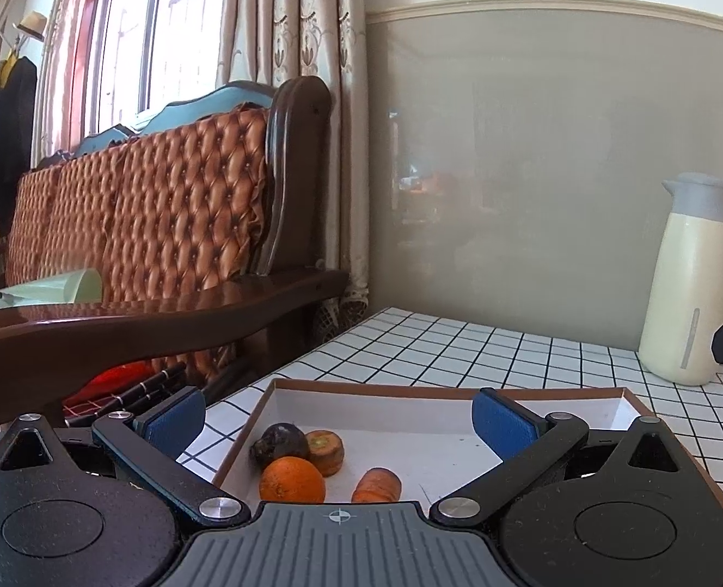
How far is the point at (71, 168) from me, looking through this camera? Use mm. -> 974
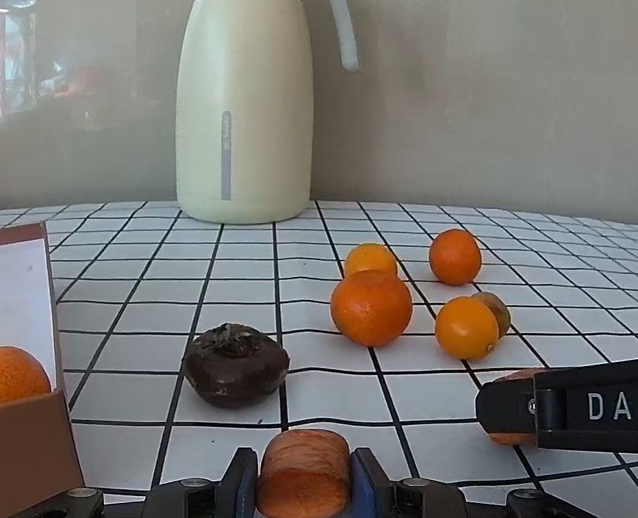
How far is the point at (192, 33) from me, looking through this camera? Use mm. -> 423
